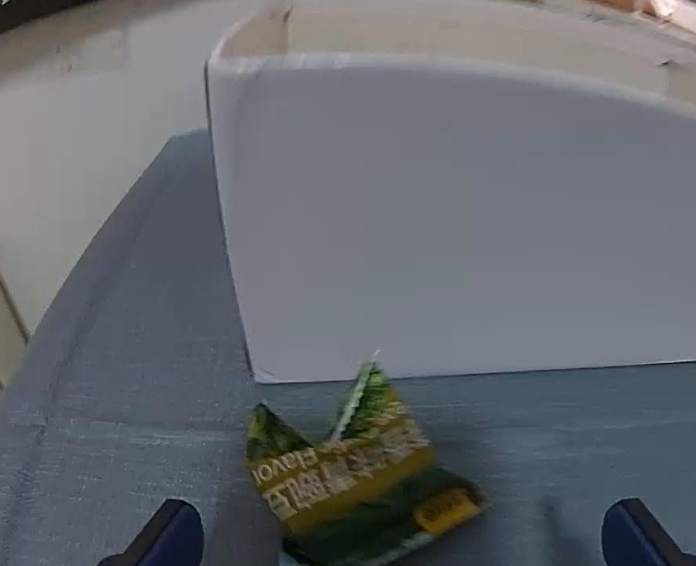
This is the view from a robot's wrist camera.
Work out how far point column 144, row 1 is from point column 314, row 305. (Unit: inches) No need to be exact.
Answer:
About 17 inches apart.
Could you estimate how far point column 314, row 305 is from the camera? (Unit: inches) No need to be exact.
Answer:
It's about 6 inches away.
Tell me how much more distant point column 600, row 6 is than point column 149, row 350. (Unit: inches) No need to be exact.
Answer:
7 inches behind.
